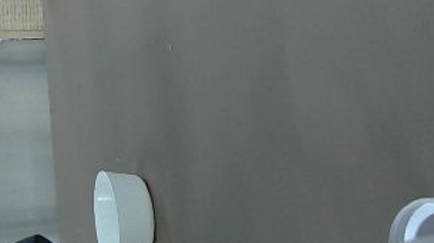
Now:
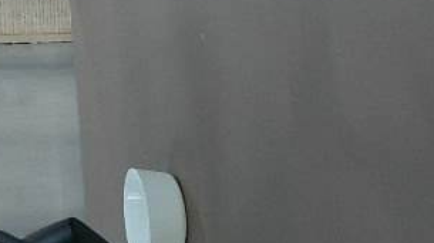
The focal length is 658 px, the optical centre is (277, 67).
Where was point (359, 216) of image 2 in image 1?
[308, 223]
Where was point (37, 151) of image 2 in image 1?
[9, 147]
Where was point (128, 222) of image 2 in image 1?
[98, 222]
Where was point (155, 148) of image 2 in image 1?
[125, 151]
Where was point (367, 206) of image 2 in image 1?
[315, 214]
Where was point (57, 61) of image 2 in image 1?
[29, 58]
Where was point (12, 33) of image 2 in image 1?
out of view
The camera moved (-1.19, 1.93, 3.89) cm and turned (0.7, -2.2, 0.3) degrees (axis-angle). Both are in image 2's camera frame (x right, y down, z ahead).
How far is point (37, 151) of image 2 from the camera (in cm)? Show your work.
Match in image 1: (9, 147)
Lens distortion: small
Without the rotation = (9, 147) rotated by (-0.7, 2.2, -0.3) degrees = (38, 155)
Shift in y = 155 - 151 = 4 px, too small to triangulate
Estimated depth ≈ 194.1 cm
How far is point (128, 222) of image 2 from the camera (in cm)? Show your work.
Match in image 1: (98, 222)
Lens distortion: small
Without the rotation = (98, 222) rotated by (-0.7, 2.2, -0.3) degrees = (125, 230)
Shift in y = 230 - 222 = 8 px, too small to triangulate
Estimated depth ≈ 78.7 cm
